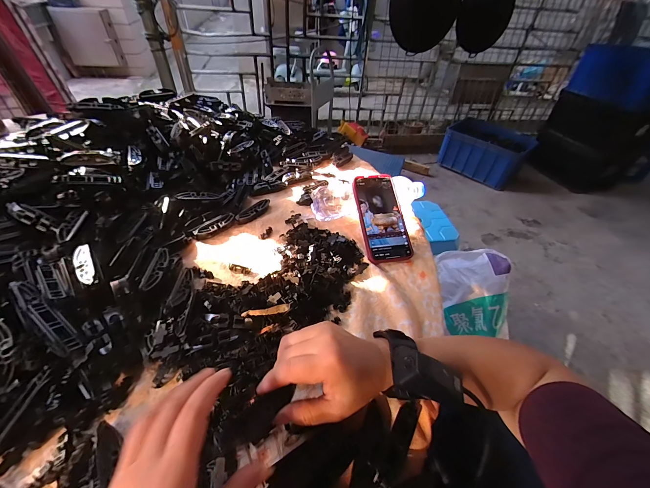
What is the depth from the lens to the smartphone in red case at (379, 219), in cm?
47.8
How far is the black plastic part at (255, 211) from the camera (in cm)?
51.2
